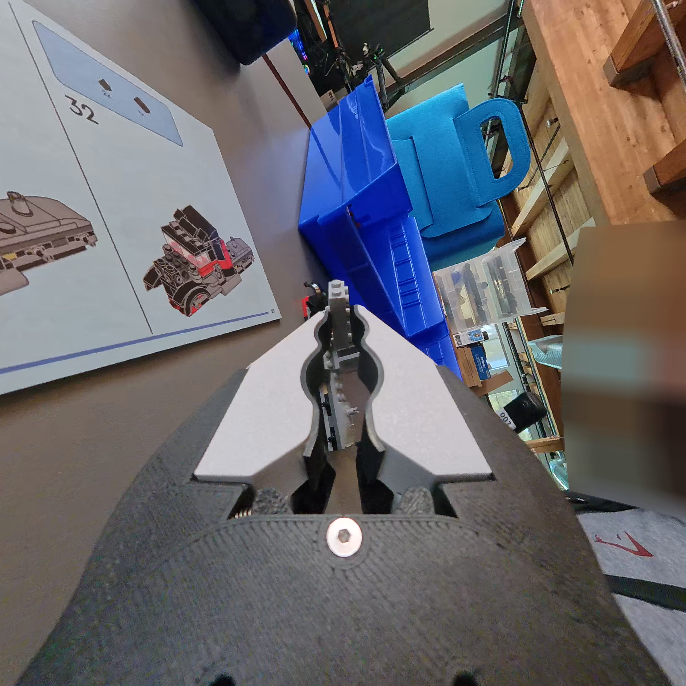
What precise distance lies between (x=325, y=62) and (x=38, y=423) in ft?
12.125

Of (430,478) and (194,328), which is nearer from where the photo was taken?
(430,478)

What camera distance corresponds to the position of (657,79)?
2.812 metres

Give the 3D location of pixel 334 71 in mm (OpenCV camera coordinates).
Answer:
(-97, -3010, 3193)

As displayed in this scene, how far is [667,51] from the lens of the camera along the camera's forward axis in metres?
2.647

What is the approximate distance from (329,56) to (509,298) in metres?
2.791

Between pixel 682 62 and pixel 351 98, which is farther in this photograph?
pixel 682 62

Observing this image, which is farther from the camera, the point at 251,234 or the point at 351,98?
the point at 351,98

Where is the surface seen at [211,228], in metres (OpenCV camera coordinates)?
(-0.071, -0.062, 0.155)

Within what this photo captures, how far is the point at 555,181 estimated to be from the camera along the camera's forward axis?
4760 mm

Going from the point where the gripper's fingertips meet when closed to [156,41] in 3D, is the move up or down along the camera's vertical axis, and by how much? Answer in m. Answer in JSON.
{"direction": "up", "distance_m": 0.149}

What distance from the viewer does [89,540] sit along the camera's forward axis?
0.252 feet

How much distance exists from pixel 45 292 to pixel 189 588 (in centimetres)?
8.8

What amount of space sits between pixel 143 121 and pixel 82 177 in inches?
2.15

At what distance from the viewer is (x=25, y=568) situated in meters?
0.065

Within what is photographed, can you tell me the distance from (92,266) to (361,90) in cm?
42.5

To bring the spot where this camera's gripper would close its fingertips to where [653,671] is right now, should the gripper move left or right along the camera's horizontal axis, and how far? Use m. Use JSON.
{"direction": "right", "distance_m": 0.043}

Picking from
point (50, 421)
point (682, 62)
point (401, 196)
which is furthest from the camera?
point (682, 62)

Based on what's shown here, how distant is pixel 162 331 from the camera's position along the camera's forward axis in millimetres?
112

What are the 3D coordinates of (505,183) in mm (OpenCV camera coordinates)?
(302, -296, 536)

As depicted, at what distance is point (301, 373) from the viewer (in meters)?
0.093

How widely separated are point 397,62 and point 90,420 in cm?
549.9

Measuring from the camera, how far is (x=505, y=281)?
1.683 metres

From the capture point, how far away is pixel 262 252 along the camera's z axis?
199 millimetres

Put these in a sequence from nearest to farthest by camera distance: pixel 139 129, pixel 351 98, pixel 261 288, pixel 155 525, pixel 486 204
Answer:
pixel 155 525 < pixel 139 129 < pixel 261 288 < pixel 351 98 < pixel 486 204

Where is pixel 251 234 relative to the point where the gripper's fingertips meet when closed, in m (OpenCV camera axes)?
(-0.062, -0.057, 0.041)

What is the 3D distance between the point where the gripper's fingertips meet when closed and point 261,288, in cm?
6.5
